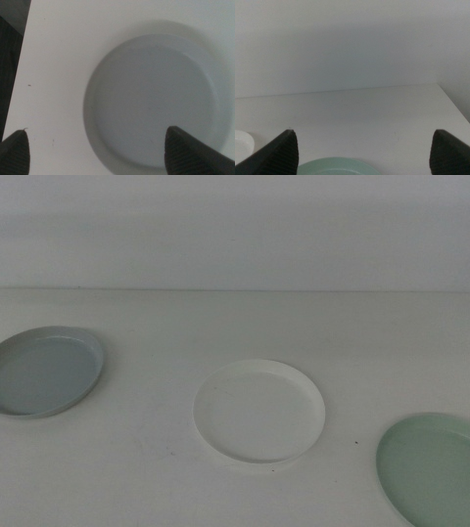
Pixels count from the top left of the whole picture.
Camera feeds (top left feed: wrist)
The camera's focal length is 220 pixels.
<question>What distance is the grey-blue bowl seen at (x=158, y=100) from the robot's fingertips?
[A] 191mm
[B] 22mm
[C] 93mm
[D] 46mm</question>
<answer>[A] 191mm</answer>
